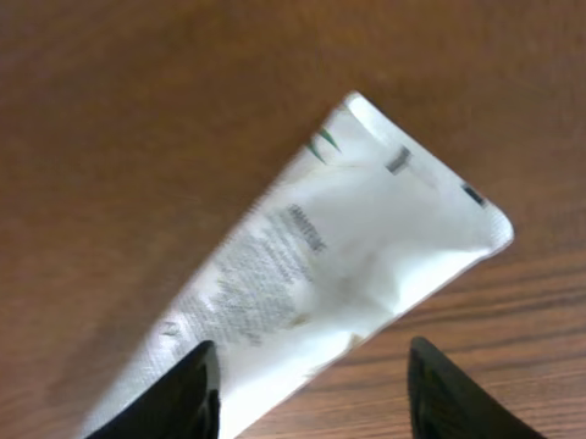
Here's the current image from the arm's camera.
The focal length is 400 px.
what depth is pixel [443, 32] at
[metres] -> Pixel [443, 32] sits about 0.129 m away.
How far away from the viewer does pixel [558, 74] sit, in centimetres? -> I'd say 12.0 cm.
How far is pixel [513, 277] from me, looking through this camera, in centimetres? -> It's 13.0 cm away.
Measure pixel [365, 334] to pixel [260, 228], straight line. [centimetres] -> Around 5.8 cm, point to point.
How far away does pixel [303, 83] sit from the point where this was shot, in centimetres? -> I'd say 14.7 cm.
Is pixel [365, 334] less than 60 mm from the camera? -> no
